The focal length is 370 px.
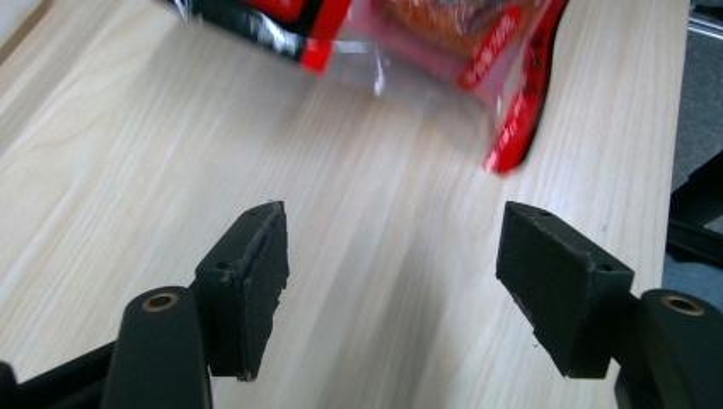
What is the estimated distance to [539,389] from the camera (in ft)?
0.41

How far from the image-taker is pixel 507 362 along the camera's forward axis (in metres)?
0.13

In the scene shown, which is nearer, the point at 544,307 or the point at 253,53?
the point at 544,307

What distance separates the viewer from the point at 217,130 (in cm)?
15.5

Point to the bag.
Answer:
(427, 33)

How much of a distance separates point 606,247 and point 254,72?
0.16 m

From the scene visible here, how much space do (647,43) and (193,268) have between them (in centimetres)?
22.7

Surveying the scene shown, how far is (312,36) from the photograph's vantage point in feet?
0.37

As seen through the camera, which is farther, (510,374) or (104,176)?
(104,176)

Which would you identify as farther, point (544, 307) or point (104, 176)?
point (104, 176)

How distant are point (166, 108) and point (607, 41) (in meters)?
0.21

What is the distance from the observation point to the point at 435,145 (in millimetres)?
155

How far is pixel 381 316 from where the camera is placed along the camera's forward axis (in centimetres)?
13.2

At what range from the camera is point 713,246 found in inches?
11.78

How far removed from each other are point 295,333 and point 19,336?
9.6cm

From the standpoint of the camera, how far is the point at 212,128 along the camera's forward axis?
15.5 cm

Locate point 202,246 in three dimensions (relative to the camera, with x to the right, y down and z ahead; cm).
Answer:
(-6.0, 1.6, 13.9)

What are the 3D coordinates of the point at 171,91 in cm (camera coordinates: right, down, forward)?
(-8.3, -5.0, 16.1)
